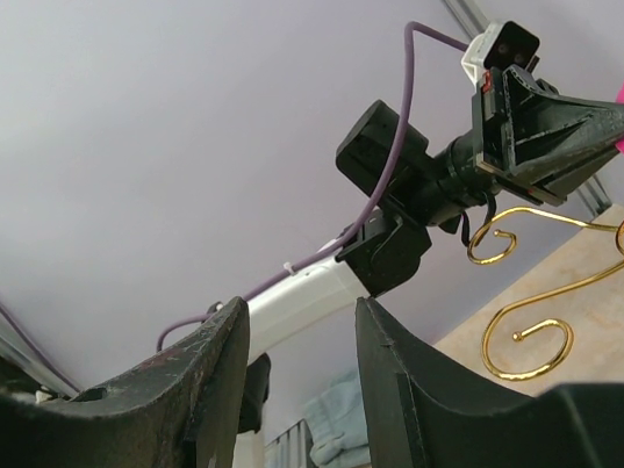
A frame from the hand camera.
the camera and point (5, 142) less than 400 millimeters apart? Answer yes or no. no
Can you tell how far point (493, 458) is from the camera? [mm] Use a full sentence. From the viewpoint of this photo, point (493, 458) is 48 millimeters away.
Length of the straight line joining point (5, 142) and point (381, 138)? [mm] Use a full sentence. As the crow flies, point (5, 142) to point (381, 138) is 708 millimeters.
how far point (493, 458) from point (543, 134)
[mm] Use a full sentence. The direct distance between point (493, 458) and point (543, 134) works out to 308 millimeters.
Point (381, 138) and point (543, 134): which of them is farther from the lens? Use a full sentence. When point (381, 138) and point (543, 134) are compared by camera distance, the farther is point (381, 138).
